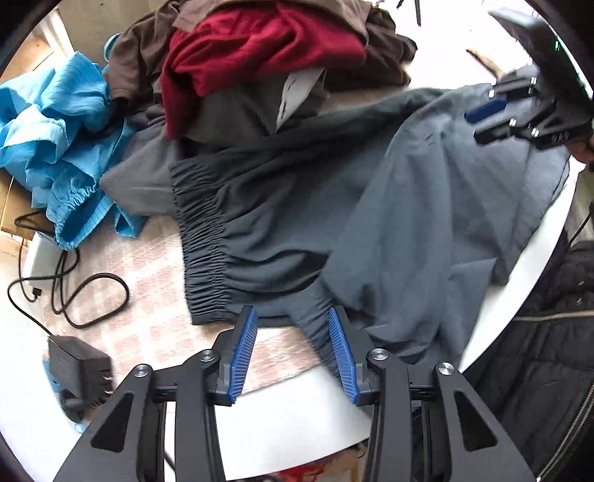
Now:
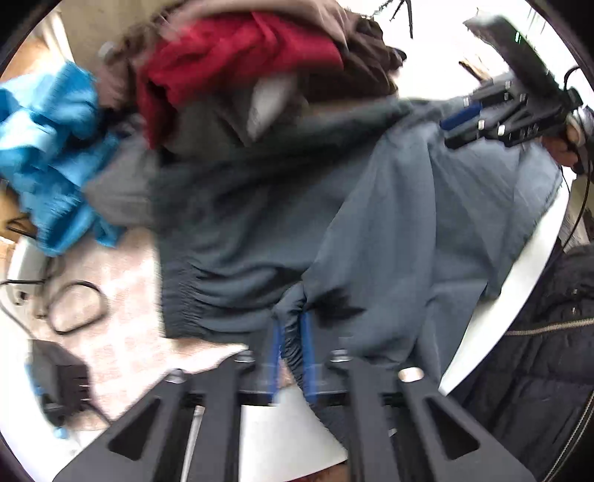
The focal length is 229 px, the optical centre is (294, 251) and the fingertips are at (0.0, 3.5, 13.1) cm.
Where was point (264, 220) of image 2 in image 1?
[290, 206]
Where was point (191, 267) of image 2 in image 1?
[219, 254]
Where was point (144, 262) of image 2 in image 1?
[170, 251]
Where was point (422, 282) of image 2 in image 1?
[440, 270]
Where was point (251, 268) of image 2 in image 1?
[280, 253]
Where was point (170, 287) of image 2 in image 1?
[196, 275]
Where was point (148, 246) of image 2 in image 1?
[173, 235]
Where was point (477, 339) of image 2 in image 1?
[489, 322]
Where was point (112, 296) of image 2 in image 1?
[135, 286]
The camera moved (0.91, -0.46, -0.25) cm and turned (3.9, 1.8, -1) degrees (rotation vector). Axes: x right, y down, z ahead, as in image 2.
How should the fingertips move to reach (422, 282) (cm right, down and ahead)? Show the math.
Same point in image 1: (440, 270)
Lens distortion: too large to triangulate
Depth ≈ 14.5 cm
Right of the camera ≈ 9.2 cm
Down from the camera ≈ 2.2 cm
Offset = (right, down, depth) - fingertips = (9.2, 2.2, 14.5) - (0.0, 3.5, 13.1) = (9.2, -1.3, 1.4) cm
Between the fingers? no
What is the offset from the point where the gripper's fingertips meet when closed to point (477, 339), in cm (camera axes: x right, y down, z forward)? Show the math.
Same point in image 1: (489, 322)
Lens distortion: too large to triangulate
Depth ≈ 15.7 cm
Right of the camera ≈ 17.8 cm
Down from the camera ≈ 8.6 cm
Offset = (right, down, depth) - fingertips = (17.8, 8.6, 15.7) - (0.0, 3.5, 13.1) = (17.8, 5.1, 2.6) cm
Between the fingers? no
